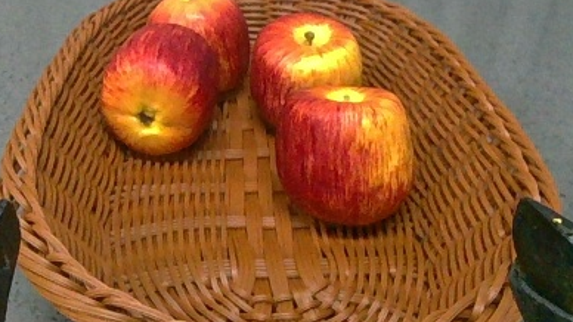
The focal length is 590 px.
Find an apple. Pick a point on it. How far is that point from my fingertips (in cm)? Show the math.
Where the fingertips would meet: pixel (254, 209), depth ~ 10.2 cm
Apple: pixel (343, 136), depth ~ 26.3 cm
Forward = object depth - fingertip depth = 26.3 - 10.2 = 16.1 cm
Right of the fingertips ~ 5.4 cm
Down from the fingertips ~ 0.1 cm
Total distance = sqrt(forward**2 + right**2 + down**2) = sqrt(16.1**2 + 5.4**2 + 0.1**2) = 17.0 cm
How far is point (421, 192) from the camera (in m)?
0.30
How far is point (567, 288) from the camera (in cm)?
8.4
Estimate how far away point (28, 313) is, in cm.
25.9
